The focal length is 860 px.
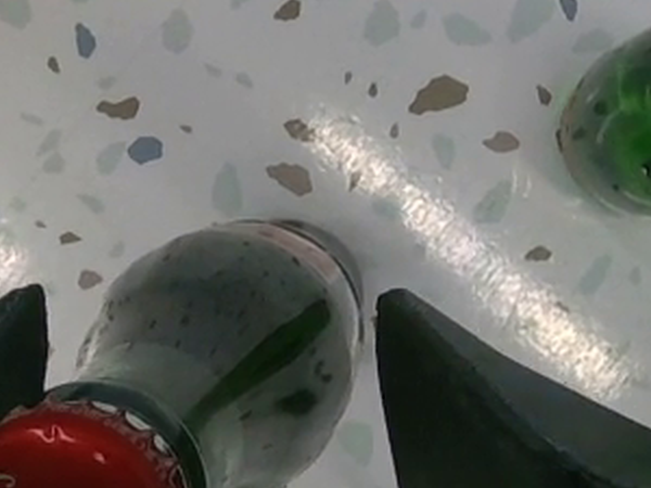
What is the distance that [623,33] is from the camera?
0.36 meters

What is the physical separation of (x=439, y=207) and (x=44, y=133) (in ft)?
0.58

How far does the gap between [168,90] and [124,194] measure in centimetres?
5.0

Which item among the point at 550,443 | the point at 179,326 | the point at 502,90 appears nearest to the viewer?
the point at 550,443

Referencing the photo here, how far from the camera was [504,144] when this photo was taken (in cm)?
36.5

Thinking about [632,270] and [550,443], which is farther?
[632,270]

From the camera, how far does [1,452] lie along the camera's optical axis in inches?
3.52

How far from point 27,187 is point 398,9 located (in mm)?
182

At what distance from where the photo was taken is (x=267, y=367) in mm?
154

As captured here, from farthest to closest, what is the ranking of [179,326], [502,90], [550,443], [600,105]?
1. [502,90]
2. [600,105]
3. [179,326]
4. [550,443]

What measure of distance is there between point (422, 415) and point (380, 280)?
0.25m

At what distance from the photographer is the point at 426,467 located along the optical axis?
0.383ft

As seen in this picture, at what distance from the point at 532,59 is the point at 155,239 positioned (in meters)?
0.18

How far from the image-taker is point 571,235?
0.36 metres

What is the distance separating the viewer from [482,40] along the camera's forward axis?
36.4cm

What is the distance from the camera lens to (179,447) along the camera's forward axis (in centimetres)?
9.7

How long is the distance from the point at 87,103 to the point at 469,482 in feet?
1.03

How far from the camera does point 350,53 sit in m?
0.37

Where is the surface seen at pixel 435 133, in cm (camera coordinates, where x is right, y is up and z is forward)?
(4.5, 4.7, 36.6)

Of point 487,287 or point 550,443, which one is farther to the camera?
point 487,287

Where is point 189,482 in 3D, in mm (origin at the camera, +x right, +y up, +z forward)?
(-15, -27, 96)

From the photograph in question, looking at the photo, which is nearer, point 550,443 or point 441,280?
point 550,443

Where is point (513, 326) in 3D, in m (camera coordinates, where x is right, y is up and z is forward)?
(0.076, -0.034, 0.368)
